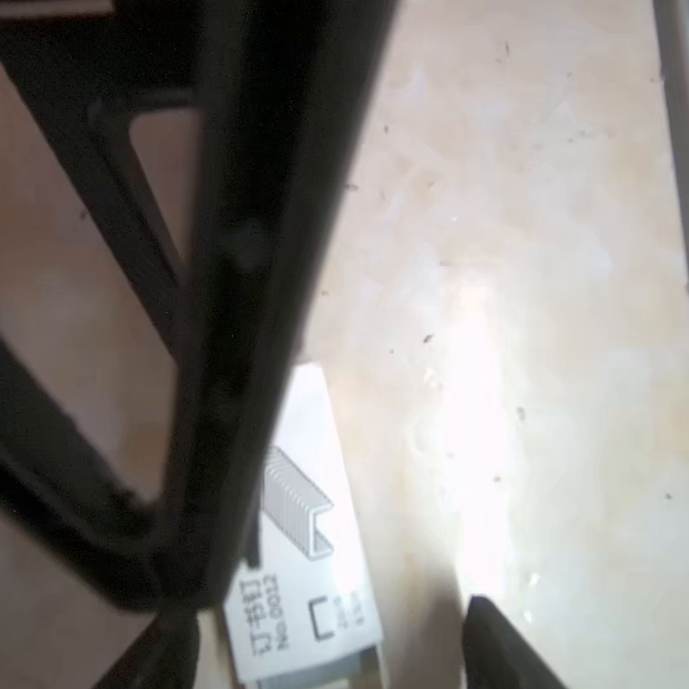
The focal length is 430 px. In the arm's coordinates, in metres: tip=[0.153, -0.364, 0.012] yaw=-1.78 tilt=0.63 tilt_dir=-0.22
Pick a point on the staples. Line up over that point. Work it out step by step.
Staples: at (296, 684)
Going straight down, the gripper lands at: (327, 628)
Gap right in the picture ≈ -0.007 m
Gap up in the picture ≈ -0.007 m
Picture right, in the arm's axes = (cos(yaw), sin(yaw)) = (cos(-1.78), sin(-1.78)) = (-0.208, -0.978)
Picture up, in the arm's axes = (-sin(yaw), cos(yaw)) = (0.978, -0.208)
Move = gap right * picture right + gap up * picture up = -0.007 * (-0.208, -0.978) + (-0.007) * (0.978, -0.208) = (-0.005, 0.008) m
Goal = tip + move = (0.153, -0.364) + (-0.005, 0.008) = (0.148, -0.356) m
Length of the move = sqrt((-0.005)^2 + 0.008^2) = 0.009 m
Lined up before the move (within 0.02 m)? 0.009 < 0.02, so yes
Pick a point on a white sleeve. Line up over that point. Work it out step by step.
White sleeve: at (309, 531)
Going straight down, the gripper lands at: (327, 628)
Gap right in the picture ≈ -0.003 m
Gap up in the picture ≈ 0.021 m
Picture right, in the arm's axes = (cos(yaw), sin(yaw)) = (cos(-1.78), sin(-1.78)) = (-0.208, -0.978)
Picture up, in the arm's axes = (-sin(yaw), cos(yaw)) = (0.978, -0.208)
Move = gap right * picture right + gap up * picture up = -0.003 * (-0.208, -0.978) + 0.021 * (0.978, -0.208) = (0.021, -0.001) m
Goal = tip + move = (0.153, -0.364) + (0.021, -0.001) = (0.174, -0.365) m
Length of the move = sqrt(0.021^2 + (-0.001)^2) = 0.021 m
Lined up before the move (within 0.02 m)? 0.021 >= 0.02, so no
